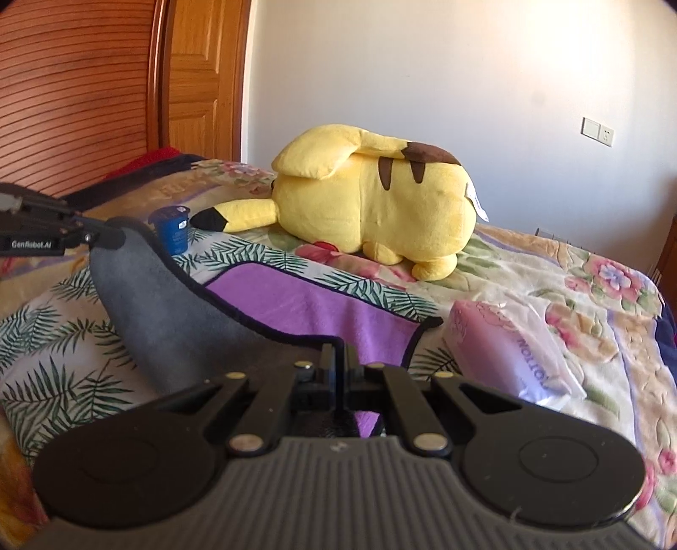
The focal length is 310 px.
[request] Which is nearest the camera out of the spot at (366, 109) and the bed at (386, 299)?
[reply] bed at (386, 299)
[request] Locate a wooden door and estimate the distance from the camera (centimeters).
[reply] (193, 84), 127.5cm
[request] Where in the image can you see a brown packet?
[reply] can't see any brown packet
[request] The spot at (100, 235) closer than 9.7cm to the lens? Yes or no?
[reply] no
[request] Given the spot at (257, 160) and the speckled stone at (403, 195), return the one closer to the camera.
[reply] no speckled stone visible
